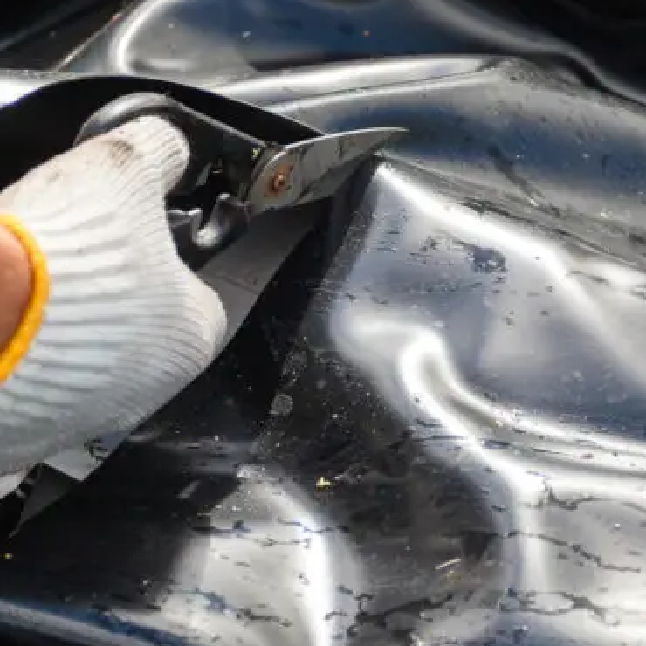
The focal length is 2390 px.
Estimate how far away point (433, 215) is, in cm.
89.4
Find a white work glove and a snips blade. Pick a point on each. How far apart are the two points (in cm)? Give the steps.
White work glove: pixel (95, 308), depth ≈ 81.1 cm
Snips blade: pixel (313, 168), depth ≈ 88.4 cm
Gap in the image plane ≈ 8.8 cm
Depth gap = 88.4 - 81.1 = 7.3 cm
Distance = √(gap in the image plane² + depth gap²) = √(8.8² + 7.3²) = 11.4 cm
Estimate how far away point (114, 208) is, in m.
0.820
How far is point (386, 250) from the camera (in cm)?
88.8
